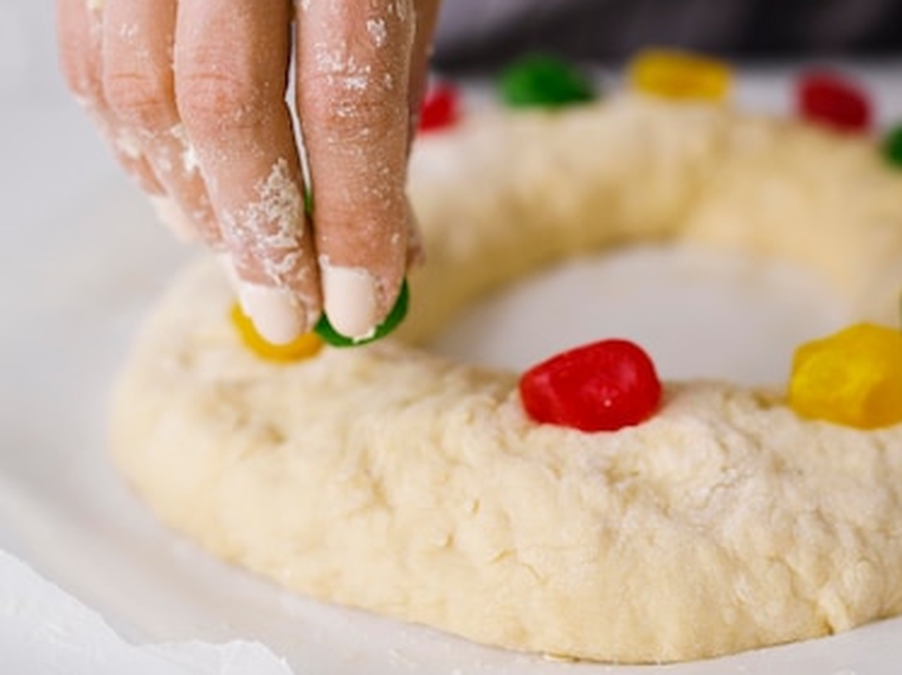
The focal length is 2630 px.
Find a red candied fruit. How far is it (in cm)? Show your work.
Position in the image: (593, 388)
Edges: (521, 395), (658, 381)
Apparent span = √((658 - 521)² + (395 - 381)²) = 138 px
Actual span ≈ 2.8 cm
Depth = focal length × actual span / apparent span = 2630 × 2.8 / 138 = 53.4 cm
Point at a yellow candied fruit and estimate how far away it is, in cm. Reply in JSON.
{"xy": [857, 378], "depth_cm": 54.0}
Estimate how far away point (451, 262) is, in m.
0.64
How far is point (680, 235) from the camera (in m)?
0.69
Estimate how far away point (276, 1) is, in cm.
48.4
